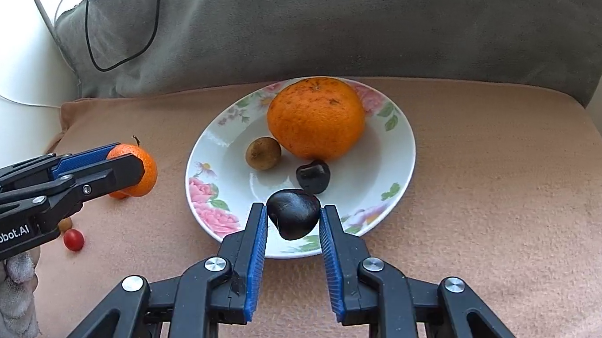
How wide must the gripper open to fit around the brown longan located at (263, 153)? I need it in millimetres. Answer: 29 millimetres
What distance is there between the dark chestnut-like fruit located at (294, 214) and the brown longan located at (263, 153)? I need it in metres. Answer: 0.108 metres
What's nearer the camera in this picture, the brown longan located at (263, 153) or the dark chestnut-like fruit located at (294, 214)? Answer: the dark chestnut-like fruit
